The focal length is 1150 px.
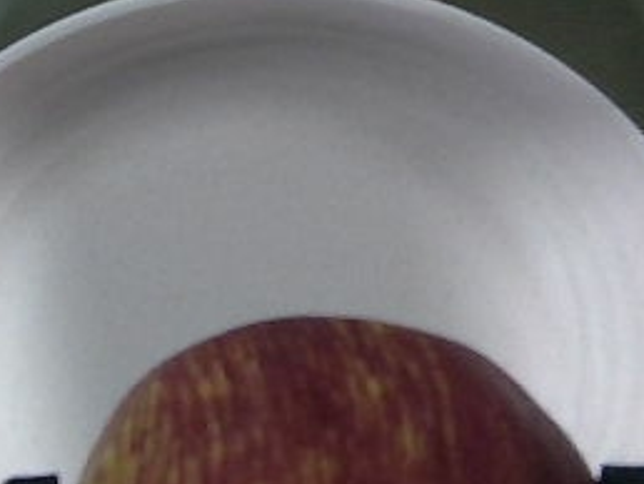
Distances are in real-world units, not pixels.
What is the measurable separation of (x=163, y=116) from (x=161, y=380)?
0.11m

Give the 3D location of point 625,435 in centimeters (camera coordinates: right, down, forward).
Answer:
(6.8, 4.3, 27.5)

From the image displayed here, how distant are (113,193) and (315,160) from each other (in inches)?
1.77

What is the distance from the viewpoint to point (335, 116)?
0.25 metres

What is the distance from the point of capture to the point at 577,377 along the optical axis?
0.28 m

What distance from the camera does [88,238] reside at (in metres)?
0.26

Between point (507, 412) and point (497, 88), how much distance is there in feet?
0.36

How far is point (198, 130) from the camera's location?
0.25 meters

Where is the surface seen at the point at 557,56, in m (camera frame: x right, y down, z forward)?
(0.051, -0.040, 0.250)

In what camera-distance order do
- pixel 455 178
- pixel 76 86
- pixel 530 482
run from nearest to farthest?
pixel 530 482
pixel 76 86
pixel 455 178

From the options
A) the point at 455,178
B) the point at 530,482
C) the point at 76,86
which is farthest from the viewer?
the point at 455,178

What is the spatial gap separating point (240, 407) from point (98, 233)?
131 mm

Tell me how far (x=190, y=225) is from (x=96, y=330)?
0.03 meters

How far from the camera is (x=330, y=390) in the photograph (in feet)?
0.44

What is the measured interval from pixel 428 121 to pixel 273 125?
0.03 metres

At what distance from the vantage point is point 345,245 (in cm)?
26.2

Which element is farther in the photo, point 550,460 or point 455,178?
point 455,178

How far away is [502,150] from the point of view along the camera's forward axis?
249mm

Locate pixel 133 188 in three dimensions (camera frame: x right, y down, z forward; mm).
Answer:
(-41, -12, 252)

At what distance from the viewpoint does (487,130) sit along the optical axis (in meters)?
0.25

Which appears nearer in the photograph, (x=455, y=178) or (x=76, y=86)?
(x=76, y=86)

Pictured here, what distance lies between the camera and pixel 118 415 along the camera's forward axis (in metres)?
0.15
